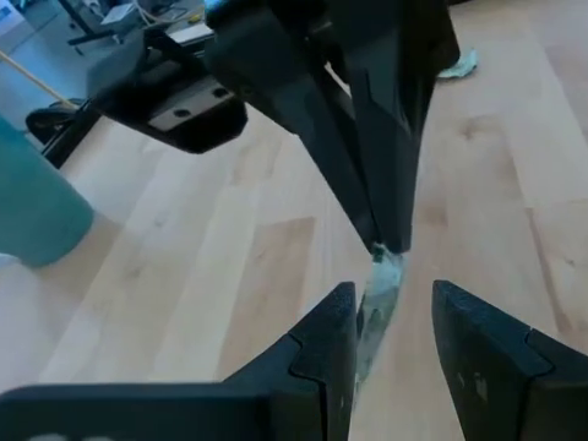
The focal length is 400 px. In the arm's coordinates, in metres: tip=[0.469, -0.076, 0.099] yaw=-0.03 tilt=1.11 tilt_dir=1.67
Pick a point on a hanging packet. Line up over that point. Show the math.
Hanging packet: pixel (380, 292)
Going straight down, the gripper lands at: (391, 293)
Error right in the picture ≈ -0.003 m
Error up in the picture ≈ -0.001 m
Picture right, in the arm's axes = (cos(yaw), sin(yaw)) = (cos(-0.03), sin(-0.03)) = (1.000, -0.030)
Picture up, in the arm's axes = (-sin(yaw), cos(yaw)) = (0.030, 1.000)
Move = error right · picture right + error up · picture up = -0.003 · (1.000, -0.030) + (-0.001) · (0.030, 1.000) = (-0.003, -0.001) m
Goal = tip + move = (0.469, -0.076) + (-0.003, -0.001) = (0.466, -0.077) m
Length of the move = √((-0.003)² + (-0.001)²) = 0.003 m
Lined up before moving (within 0.02 m)? 0.003 < 0.02, so yes
